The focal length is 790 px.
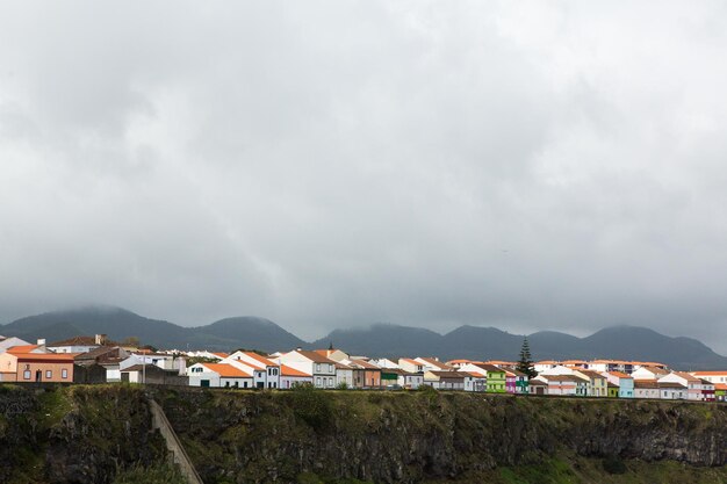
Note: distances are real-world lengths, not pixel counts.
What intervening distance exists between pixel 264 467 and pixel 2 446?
2462 cm

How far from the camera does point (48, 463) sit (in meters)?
63.1

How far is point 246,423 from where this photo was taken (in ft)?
260

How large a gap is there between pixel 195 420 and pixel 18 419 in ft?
57.8

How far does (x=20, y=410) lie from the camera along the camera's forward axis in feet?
212

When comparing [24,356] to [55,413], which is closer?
[55,413]

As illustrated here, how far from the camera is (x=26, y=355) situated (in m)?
78.9

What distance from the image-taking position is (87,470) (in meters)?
64.3

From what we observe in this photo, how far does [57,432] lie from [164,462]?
963cm

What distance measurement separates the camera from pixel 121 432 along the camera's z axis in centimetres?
6831

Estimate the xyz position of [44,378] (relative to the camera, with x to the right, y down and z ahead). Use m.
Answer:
(-31.74, 13.64, 78.50)

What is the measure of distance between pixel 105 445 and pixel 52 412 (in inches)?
202

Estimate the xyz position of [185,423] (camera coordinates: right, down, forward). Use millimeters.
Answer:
(-17142, 17421, 75812)

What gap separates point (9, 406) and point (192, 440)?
17.6 meters

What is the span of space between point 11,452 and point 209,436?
19724 millimetres

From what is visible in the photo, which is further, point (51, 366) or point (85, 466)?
point (51, 366)

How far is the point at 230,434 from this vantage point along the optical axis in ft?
254

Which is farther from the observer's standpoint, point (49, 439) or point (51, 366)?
point (51, 366)

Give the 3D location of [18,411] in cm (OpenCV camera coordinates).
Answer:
(-2818, 1383, 6431)

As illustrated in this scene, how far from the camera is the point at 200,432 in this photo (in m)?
76.2

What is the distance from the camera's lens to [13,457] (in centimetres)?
6153
